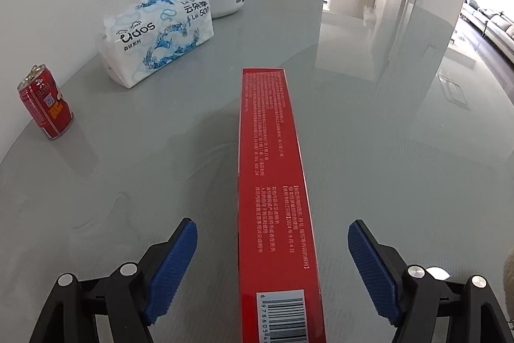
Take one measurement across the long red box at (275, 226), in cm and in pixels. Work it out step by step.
True size: about 3.4 cm
Opposite edges: (237, 229), (311, 224)
Size in the image = sqrt((311 - 237)^2 + (229 - 224)^2) = 74 px
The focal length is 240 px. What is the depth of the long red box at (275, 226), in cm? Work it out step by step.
Distance from the camera = focal length * true size / size in the image = 240 * 3.4 / 74 = 11.0 cm
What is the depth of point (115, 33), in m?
0.207
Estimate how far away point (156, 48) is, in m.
0.253
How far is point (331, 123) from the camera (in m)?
0.222
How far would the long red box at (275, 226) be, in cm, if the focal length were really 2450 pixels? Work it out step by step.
Distance from the camera = focal length * true size / size in the image = 2450 * 3.4 / 74 = 112.6 cm
